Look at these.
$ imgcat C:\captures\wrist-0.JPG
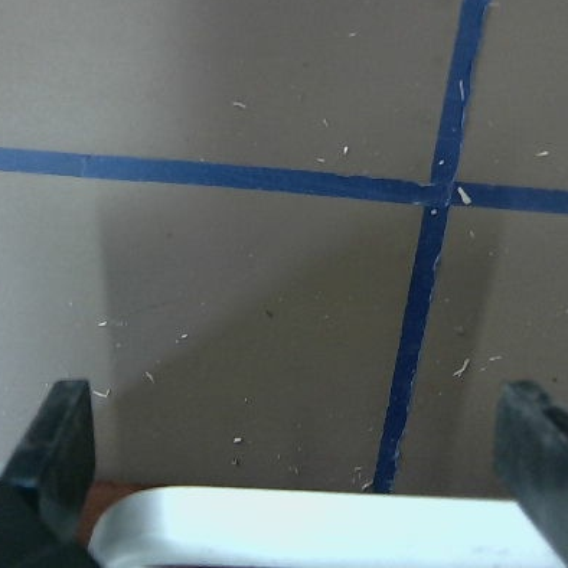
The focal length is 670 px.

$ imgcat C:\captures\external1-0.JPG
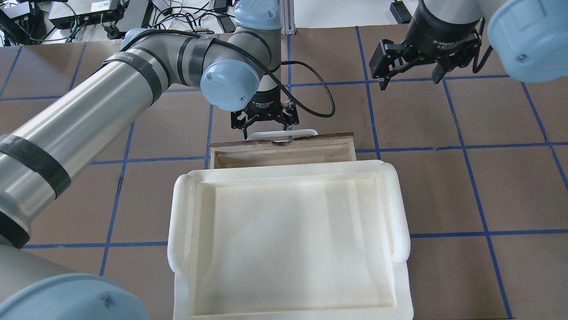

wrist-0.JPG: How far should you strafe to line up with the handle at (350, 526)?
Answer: 0.6 inches right.
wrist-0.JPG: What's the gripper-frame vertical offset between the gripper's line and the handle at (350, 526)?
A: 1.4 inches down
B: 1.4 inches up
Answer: A
